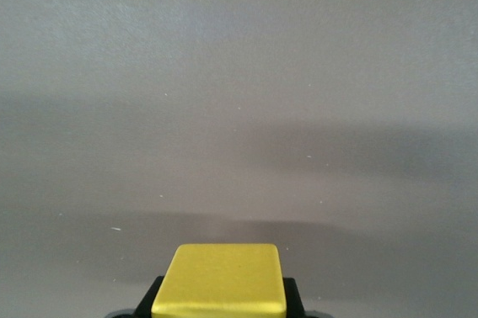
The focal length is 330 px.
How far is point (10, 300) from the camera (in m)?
0.251
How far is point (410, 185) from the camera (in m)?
0.213
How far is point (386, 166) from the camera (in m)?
0.210
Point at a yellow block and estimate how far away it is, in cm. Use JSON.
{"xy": [219, 306], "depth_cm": 12.2}
